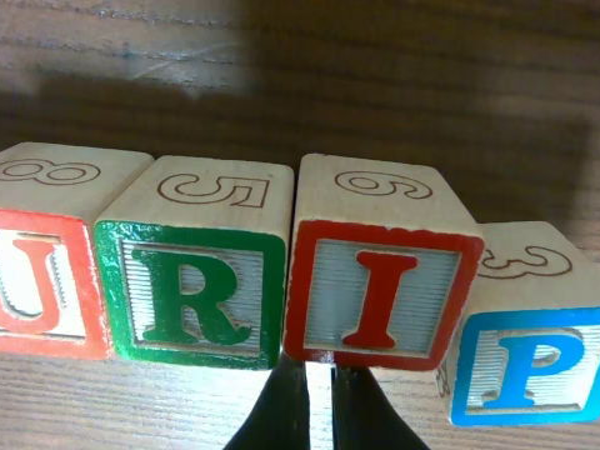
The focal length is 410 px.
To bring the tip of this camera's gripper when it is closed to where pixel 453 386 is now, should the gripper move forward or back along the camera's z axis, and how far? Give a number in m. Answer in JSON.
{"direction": "back", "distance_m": 0.019}

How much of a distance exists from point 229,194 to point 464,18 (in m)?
0.054

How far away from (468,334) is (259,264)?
3.8cm

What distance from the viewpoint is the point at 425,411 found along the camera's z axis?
12.3 cm

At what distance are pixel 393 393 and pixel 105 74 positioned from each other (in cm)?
11.1

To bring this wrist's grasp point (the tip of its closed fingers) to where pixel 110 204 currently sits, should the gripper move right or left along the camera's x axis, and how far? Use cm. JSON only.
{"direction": "left", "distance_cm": 3.3}

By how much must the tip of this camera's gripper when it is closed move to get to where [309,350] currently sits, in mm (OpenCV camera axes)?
(0, -12, -23)

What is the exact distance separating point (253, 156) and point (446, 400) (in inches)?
2.51

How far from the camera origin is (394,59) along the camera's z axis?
7.7cm

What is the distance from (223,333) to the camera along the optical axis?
0.231 ft

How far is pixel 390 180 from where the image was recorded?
0.077 m

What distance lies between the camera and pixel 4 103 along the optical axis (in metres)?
0.084

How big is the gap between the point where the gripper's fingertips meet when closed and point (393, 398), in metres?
0.041

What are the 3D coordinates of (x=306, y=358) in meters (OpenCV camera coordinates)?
(0.001, 0.024, 0.073)

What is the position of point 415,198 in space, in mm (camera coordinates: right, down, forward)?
(20, -5, 71)

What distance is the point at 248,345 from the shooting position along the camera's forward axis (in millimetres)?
72

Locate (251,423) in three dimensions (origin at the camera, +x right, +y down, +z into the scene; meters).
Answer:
(-0.007, 0.030, 0.062)

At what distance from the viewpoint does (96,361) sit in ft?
0.388

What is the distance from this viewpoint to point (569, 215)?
0.091 metres

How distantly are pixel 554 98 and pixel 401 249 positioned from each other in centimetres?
4.9

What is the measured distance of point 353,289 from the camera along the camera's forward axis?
0.215ft
